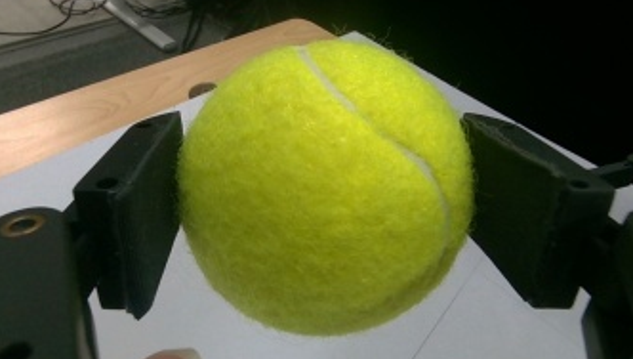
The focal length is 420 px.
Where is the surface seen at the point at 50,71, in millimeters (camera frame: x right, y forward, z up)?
(-988, 1473, 401)

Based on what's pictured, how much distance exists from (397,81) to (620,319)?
0.180 feet

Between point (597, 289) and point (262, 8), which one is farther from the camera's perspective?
point (262, 8)

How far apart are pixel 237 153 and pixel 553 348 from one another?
0.322 meters

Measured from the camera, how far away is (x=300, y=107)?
0.065 metres

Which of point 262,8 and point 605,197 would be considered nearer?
point 605,197

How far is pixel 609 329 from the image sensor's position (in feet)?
0.238

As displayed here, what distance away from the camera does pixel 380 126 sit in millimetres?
66

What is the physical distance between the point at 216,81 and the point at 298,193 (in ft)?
1.480

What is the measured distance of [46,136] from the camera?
0.366 m

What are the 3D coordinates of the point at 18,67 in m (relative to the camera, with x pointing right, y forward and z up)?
(-1.098, 1.451, 0.411)

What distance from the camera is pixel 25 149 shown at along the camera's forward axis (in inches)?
13.81

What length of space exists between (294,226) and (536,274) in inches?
2.01

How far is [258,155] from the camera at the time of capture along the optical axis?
6.6 cm

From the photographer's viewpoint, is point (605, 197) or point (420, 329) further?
point (420, 329)

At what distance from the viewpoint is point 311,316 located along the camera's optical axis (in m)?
0.073

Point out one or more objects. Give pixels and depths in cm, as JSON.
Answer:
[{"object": "ball", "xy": [309, 140], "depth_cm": 6.4}]

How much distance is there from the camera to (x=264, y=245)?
0.220 feet
